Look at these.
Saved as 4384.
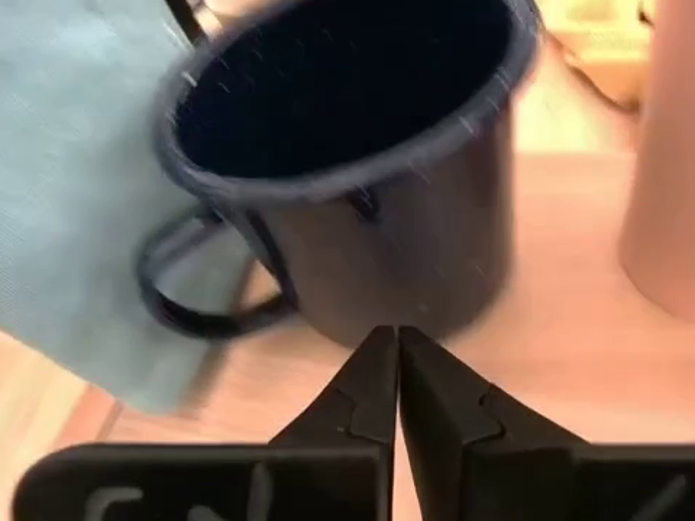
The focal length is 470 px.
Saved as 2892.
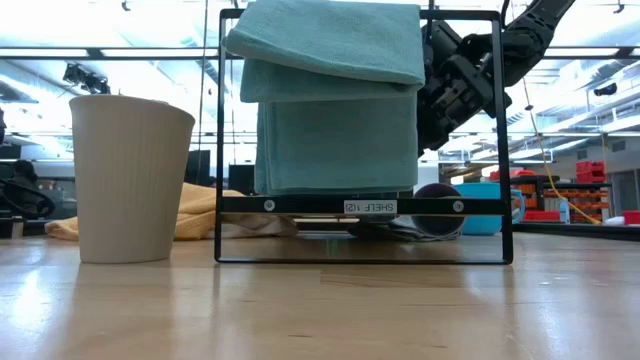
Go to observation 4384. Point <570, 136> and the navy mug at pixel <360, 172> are 21.3 centimetres apart.
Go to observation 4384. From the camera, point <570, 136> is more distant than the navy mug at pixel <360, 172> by 16.6 centimetres.
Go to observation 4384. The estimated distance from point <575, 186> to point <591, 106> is 11.1 centimetres.
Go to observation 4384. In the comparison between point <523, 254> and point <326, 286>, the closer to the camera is point <326, 286>.
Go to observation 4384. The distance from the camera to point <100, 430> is 23.8 centimetres.
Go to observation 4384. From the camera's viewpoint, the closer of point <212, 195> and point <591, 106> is point <212, 195>.
